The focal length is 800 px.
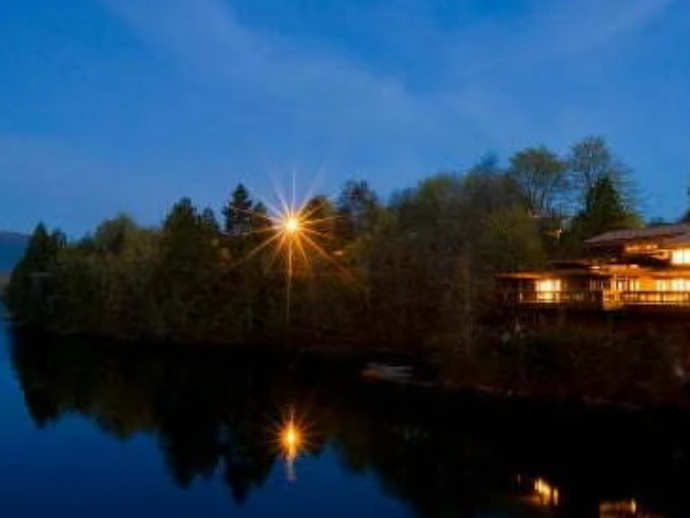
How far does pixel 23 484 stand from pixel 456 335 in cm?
2522

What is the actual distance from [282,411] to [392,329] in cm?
2411

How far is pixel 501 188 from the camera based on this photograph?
202 feet

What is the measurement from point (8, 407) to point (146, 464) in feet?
47.6

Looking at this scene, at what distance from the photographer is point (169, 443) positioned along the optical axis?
30391 mm

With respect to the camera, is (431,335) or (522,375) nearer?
(522,375)

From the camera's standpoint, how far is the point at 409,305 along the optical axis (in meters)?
58.2

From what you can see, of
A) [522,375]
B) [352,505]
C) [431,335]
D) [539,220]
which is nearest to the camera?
[352,505]

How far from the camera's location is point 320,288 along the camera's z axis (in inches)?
2543

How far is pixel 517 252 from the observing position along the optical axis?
51.3 meters

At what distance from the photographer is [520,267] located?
49.9 metres

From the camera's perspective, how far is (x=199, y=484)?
2390 centimetres

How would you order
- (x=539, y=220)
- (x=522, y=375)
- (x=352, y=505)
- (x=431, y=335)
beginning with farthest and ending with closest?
(x=539, y=220) → (x=431, y=335) → (x=522, y=375) → (x=352, y=505)

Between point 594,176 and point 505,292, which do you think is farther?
point 594,176

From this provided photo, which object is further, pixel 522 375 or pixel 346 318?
pixel 346 318

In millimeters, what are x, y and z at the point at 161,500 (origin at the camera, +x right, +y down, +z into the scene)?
(-5047, 6702, 22158)

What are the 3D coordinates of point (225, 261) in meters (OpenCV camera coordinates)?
(-10.37, 0.34, 71.32)

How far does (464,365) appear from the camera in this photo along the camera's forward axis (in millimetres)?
41878

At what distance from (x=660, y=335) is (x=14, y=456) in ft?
87.4

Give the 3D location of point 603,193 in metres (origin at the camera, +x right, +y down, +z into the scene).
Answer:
(18.57, -4.62, 56.52)

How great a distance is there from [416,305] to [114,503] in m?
37.9

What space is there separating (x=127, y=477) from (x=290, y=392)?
759 inches

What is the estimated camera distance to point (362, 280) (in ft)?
202
